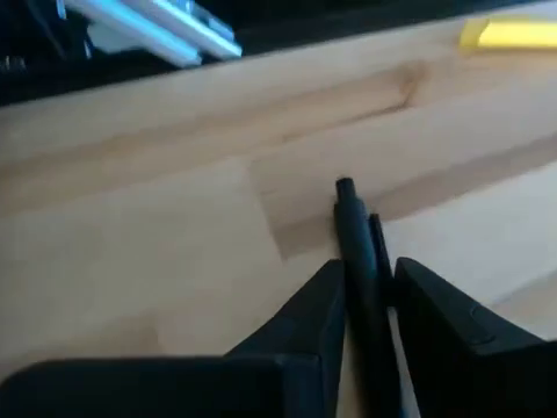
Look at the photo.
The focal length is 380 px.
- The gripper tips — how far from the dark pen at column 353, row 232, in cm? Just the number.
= 2.0
